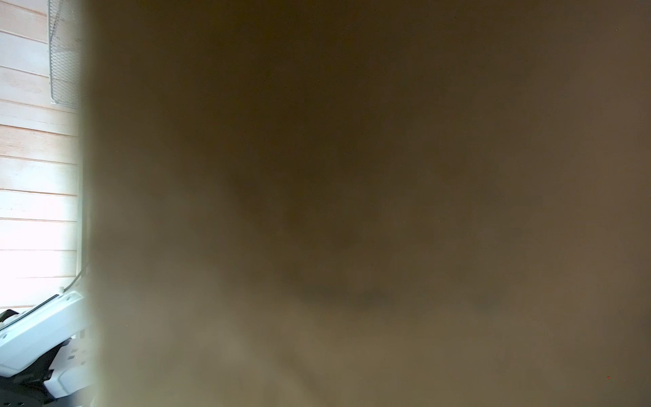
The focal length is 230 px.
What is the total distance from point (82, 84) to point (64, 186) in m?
0.60

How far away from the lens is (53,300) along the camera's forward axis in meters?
0.32

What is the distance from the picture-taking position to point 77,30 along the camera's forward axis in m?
0.12

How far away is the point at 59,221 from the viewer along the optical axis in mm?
577

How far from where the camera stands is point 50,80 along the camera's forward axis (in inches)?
20.82

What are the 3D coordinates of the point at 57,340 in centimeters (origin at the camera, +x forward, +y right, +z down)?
(31.4, -34.7, 18.3)

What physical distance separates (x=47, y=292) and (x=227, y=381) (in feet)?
2.76

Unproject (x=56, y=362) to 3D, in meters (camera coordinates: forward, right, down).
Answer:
(0.342, -0.378, 0.231)

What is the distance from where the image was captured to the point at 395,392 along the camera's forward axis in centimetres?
7.9

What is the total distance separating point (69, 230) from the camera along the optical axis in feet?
1.92

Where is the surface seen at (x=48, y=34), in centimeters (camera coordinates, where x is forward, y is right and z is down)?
(50.9, -58.0, -34.3)

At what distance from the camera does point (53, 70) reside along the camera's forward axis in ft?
1.69

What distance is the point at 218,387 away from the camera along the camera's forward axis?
0.07m

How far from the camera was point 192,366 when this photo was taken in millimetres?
114

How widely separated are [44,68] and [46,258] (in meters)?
0.43
